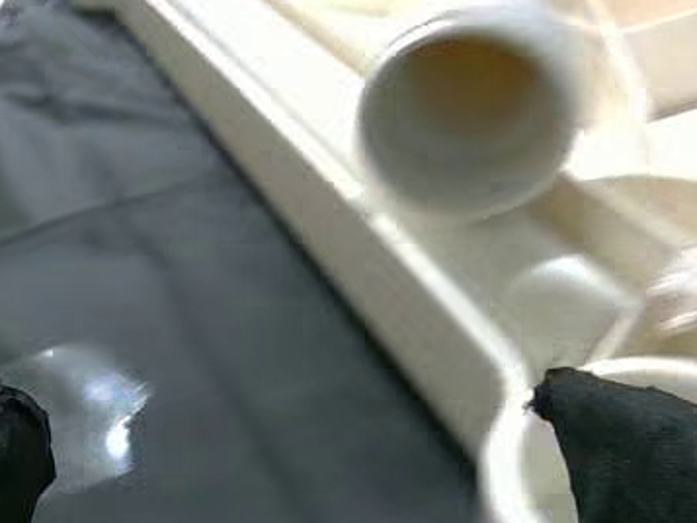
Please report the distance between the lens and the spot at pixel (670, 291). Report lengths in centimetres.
Estimated at 16.1 cm.

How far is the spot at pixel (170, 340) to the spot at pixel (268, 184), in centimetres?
My estimate is 7.9 cm.

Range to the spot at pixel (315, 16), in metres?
I'd estimate 0.334 m.

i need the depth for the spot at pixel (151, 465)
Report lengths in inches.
Maybe 7.0 in.

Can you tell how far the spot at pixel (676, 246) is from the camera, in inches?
6.7 in or so.

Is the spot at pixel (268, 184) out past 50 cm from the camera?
no

